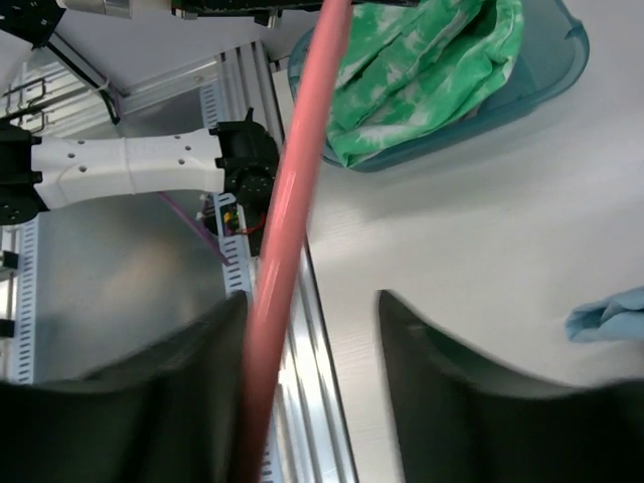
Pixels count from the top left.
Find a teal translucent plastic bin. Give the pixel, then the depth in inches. (548,60), 20 in
